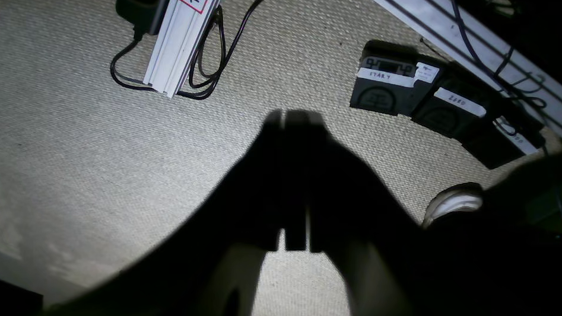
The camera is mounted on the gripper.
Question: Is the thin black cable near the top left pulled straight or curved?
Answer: Curved, in loose loops

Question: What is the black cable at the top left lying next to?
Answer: It is lying next to a silver metal bar.

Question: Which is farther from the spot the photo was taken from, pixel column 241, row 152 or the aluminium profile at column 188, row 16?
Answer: Pixel column 241, row 152

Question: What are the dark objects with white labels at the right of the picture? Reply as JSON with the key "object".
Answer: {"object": "black boxes or blocks"}

